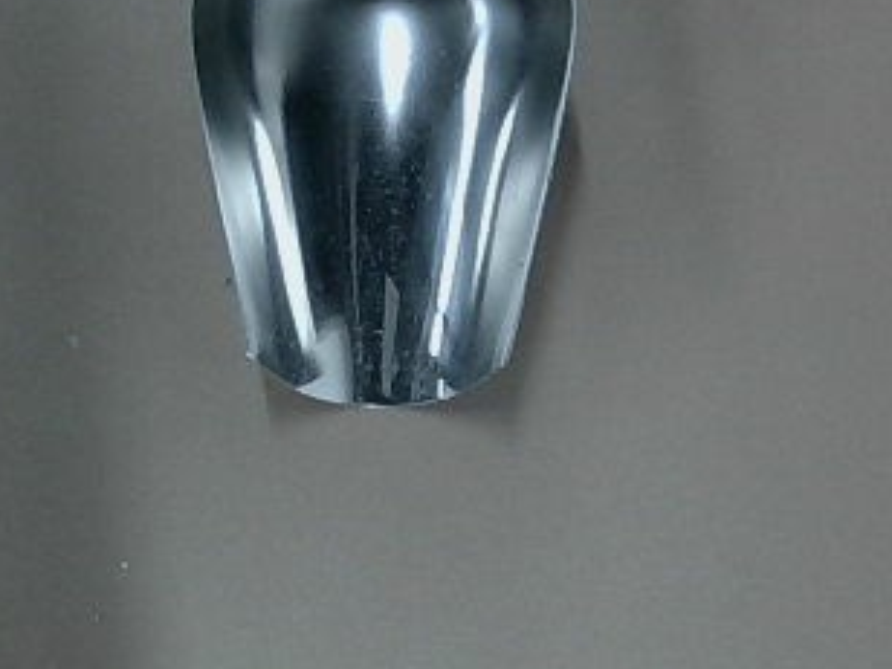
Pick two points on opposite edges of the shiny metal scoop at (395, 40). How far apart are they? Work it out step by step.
Physical span ≈ 9.4 cm
Endpoints: (195, 40), (571, 40)
Span in the image = 571 - 195 = 376 px
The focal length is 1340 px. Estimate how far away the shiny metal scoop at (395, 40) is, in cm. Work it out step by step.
Depth = focal length * physical span / span in the image = 1340 * 9.4 / 376 = 33.5 cm
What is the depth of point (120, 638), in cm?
36.8
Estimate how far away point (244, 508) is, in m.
0.37
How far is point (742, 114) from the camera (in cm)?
37.1
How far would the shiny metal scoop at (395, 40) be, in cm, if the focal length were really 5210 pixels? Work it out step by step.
Depth = focal length * physical span / span in the image = 5210 * 9.4 / 376 = 130.2 cm
